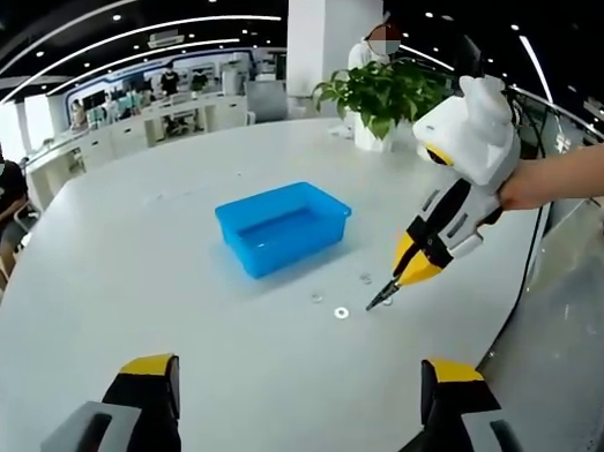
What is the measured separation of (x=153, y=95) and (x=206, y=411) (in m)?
5.635

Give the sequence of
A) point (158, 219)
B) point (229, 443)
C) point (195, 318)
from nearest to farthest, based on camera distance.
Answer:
1. point (229, 443)
2. point (195, 318)
3. point (158, 219)

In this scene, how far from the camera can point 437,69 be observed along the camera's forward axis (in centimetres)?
417.2

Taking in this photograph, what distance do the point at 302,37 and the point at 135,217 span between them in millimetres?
3191

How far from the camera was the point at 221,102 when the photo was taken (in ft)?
7.422

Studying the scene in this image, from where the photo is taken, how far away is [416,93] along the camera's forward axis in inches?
23.31

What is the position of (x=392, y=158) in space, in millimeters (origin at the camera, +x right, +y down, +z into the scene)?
(287, -219, 726)

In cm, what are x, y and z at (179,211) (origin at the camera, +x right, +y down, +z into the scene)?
(-24.5, -3.2, 44.8)

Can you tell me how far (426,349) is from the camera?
0.222 m

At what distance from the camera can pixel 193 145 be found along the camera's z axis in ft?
2.713

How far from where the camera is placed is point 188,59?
13.594ft

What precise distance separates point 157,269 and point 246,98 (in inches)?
94.38

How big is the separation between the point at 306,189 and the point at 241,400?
13.31 inches

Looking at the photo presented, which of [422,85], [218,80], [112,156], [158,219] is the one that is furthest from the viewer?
[218,80]

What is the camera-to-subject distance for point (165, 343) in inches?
8.75

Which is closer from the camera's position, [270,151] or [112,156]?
[270,151]

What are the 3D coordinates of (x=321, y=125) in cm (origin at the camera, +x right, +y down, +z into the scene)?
(9.2, -47.6, 107.9)

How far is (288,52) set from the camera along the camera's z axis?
9.192 ft

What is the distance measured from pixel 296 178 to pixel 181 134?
14.116 ft

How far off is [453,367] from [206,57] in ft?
20.306

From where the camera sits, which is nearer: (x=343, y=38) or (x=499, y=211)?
(x=499, y=211)

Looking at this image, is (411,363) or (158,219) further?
(158,219)

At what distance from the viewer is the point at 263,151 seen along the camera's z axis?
730 millimetres
